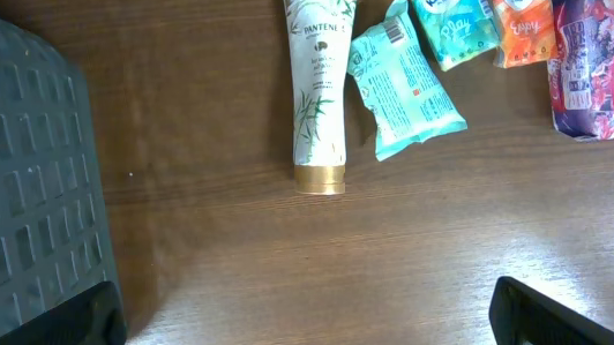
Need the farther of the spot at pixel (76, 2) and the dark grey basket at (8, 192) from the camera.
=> spot at pixel (76, 2)
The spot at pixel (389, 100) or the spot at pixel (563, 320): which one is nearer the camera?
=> spot at pixel (563, 320)
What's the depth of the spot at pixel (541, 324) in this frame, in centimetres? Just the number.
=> 7.6
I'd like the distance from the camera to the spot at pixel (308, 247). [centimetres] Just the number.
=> 39.1
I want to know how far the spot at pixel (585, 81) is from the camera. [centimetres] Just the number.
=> 31.4
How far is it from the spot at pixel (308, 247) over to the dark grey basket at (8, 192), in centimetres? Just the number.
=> 25.5
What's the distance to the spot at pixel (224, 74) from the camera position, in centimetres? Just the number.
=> 36.2
